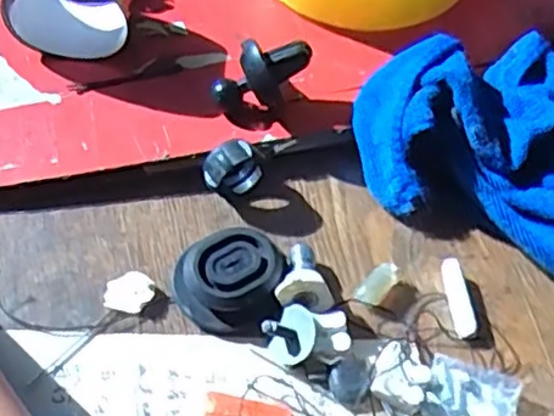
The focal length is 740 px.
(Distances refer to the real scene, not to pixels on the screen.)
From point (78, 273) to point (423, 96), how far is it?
17.2 centimetres

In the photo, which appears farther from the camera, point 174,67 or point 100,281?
point 174,67

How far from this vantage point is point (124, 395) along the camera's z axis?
0.30 meters

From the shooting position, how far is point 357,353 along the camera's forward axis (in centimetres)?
31.9

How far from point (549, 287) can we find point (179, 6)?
23.2 centimetres

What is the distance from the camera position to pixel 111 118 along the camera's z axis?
356 millimetres

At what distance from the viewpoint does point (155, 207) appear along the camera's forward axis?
34.8cm

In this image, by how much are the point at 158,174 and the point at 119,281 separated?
58 millimetres

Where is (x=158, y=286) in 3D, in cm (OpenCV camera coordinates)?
(-5.3, 3.5, 32.7)

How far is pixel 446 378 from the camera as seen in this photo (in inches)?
12.61

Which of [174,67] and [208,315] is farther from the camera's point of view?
[174,67]

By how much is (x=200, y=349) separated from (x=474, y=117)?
0.515 ft

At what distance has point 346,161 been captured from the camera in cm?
37.2

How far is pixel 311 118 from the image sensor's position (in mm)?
369

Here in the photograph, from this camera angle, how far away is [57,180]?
339 mm

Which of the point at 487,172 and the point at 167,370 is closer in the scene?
the point at 167,370

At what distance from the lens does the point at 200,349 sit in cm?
31.7

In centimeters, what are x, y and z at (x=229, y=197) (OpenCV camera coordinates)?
(-2.3, -0.5, 35.4)

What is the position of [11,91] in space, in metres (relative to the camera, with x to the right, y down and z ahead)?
(-0.134, -0.059, 0.358)

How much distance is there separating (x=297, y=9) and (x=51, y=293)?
20.0 cm
